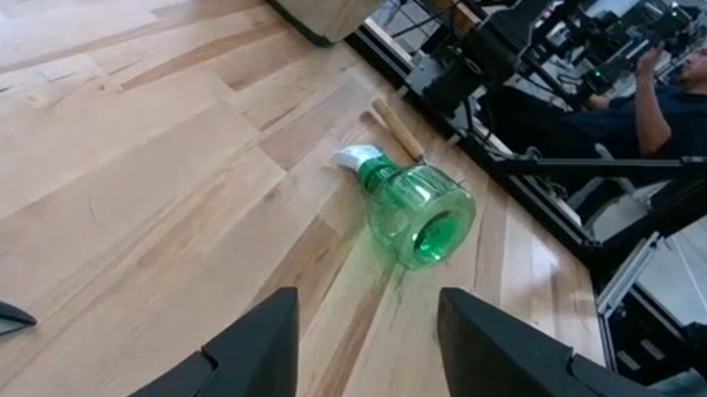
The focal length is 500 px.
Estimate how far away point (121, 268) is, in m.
0.298
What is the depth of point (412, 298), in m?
0.461
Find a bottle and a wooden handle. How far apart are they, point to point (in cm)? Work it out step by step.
Bottle: pixel (421, 207), depth ≈ 42.3 cm
Wooden handle: pixel (384, 110), depth ≈ 65.8 cm
Difference in the image plane ≈ 13.8 cm
Depth difference = 65.8 - 42.3 = 23.5 cm
Total distance = √(difference in the image plane² + depth difference²) = √(13.8² + 23.5²) = 27.3 cm
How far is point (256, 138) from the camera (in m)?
0.466
